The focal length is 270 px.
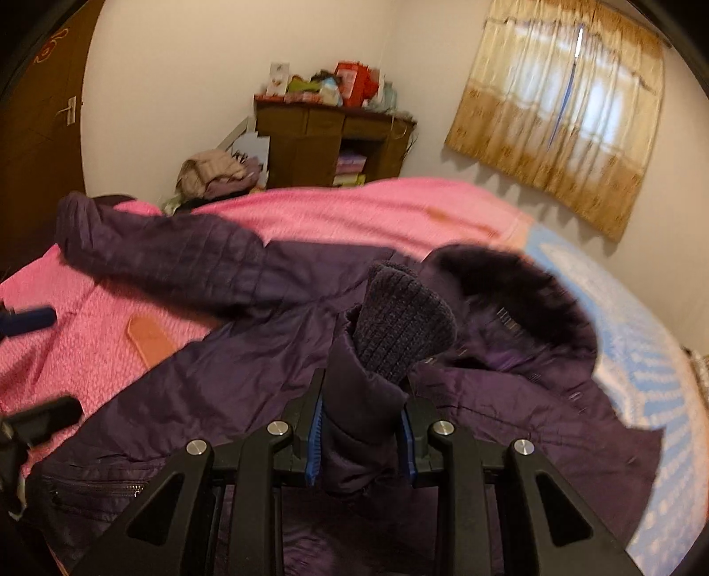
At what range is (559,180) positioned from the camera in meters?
1.219

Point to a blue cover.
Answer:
(643,355)

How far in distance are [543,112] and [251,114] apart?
186.0cm

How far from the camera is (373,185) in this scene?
0.595 metres

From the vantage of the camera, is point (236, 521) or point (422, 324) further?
point (422, 324)

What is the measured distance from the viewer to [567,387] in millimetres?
196

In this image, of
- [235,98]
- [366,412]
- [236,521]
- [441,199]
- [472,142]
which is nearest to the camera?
[236,521]

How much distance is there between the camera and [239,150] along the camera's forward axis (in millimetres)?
1381

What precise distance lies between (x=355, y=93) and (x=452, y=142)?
76.3 cm

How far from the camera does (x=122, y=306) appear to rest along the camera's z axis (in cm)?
22.1

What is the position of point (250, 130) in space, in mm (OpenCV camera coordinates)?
(-669, -1114, 1369)

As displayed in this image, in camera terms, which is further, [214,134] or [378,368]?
[214,134]

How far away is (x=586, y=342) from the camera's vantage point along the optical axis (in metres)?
0.214

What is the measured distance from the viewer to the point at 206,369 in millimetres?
184

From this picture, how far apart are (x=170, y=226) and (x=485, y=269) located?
367 millimetres

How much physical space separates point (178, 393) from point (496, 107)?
206.7 centimetres

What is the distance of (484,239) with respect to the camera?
0.524 meters

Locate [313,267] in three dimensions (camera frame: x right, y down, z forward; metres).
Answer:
(-0.042, -0.038, 0.265)
